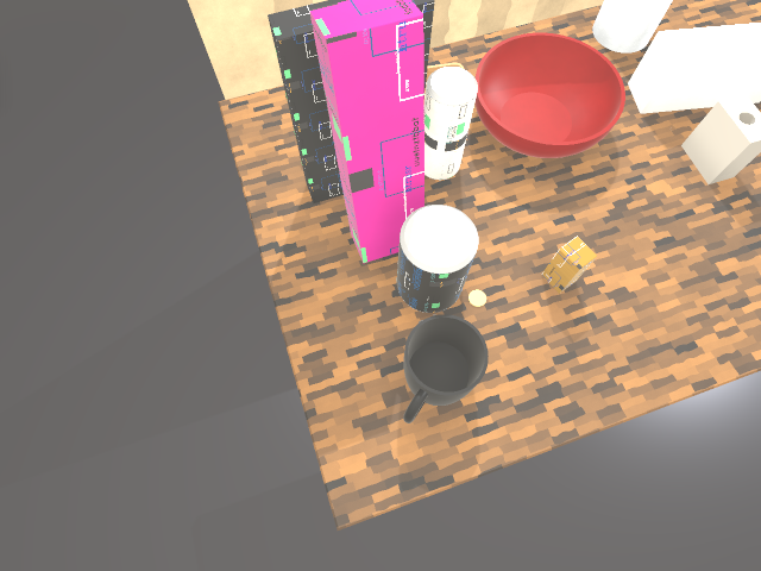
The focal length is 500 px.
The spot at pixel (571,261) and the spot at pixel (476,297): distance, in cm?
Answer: 10.8
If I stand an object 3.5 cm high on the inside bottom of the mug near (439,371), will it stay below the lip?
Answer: yep
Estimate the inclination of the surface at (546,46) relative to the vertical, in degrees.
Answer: 10
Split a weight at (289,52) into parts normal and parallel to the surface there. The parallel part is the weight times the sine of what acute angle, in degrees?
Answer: 90
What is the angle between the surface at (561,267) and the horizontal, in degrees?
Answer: 90
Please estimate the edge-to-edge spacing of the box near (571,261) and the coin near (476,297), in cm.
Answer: 7.1
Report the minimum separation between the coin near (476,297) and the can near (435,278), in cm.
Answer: 1.0
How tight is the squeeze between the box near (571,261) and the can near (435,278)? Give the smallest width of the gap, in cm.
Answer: 9.2
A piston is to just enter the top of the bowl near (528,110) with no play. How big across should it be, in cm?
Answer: 17.0
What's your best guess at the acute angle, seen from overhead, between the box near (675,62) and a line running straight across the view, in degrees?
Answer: 7
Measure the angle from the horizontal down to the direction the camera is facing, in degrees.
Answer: 66
